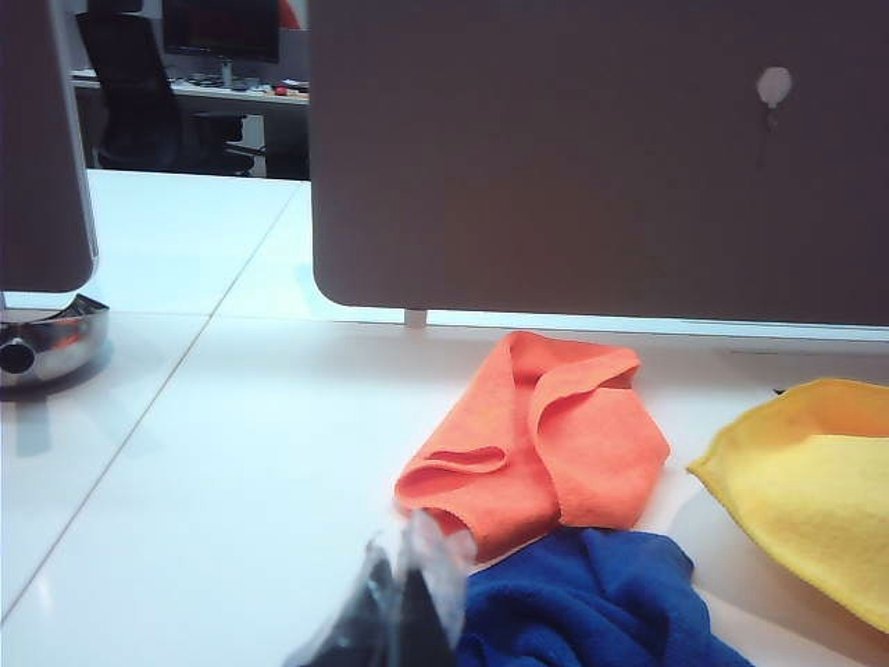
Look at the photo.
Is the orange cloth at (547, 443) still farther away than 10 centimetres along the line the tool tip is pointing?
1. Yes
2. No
1
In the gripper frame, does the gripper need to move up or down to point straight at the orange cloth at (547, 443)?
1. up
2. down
2
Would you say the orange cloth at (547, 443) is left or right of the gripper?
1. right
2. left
1
